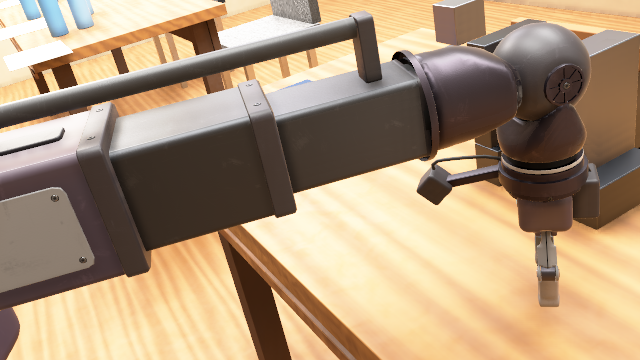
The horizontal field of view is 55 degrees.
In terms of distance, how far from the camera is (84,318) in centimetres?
195.7

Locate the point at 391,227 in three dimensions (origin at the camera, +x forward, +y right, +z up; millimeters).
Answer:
(726, 85, -56)

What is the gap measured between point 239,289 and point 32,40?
5.253 ft

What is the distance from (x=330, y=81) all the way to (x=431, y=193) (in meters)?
0.151

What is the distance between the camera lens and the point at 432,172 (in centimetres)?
53.0

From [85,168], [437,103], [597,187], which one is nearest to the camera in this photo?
[85,168]

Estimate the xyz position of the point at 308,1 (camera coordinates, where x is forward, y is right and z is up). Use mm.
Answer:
(2889, -54, 844)

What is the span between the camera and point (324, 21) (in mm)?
4875

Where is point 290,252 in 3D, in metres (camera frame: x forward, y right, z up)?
(0.721, -0.035, -0.086)

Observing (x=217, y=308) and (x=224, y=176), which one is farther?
(x=217, y=308)

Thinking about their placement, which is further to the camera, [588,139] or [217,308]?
[217,308]

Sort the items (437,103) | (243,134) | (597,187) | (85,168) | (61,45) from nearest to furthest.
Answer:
(85,168) < (243,134) < (437,103) < (597,187) < (61,45)

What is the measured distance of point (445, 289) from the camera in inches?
24.00

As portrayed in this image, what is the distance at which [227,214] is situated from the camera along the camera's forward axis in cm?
41.4

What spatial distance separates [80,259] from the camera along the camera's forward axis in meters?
0.394

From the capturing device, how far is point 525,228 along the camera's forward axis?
1.651 feet

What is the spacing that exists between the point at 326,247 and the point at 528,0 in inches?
154.15

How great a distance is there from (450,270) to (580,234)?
0.145 meters

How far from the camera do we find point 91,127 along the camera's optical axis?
401 mm

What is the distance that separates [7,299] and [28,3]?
9.140 feet

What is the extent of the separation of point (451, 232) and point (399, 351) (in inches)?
7.51

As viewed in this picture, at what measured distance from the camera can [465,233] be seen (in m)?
0.687
